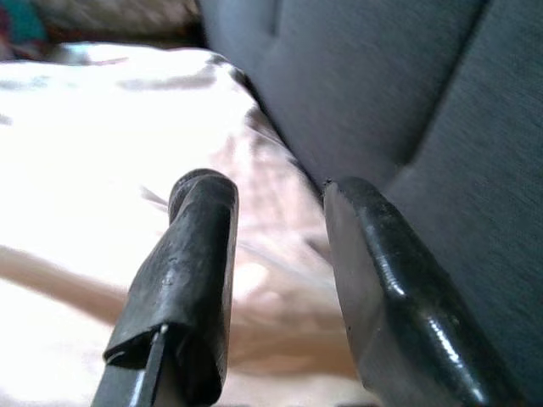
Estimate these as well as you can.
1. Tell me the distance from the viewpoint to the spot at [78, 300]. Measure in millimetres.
Roughly 173 mm.
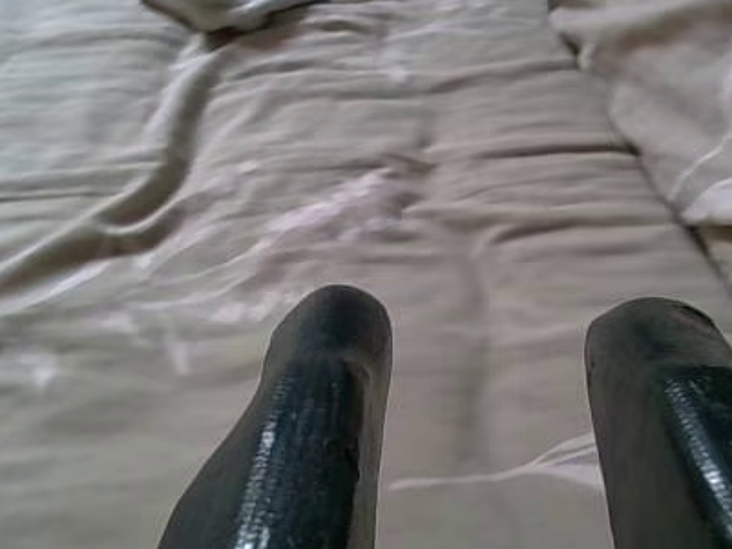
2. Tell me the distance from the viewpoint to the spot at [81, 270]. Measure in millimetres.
Roughly 379 mm.
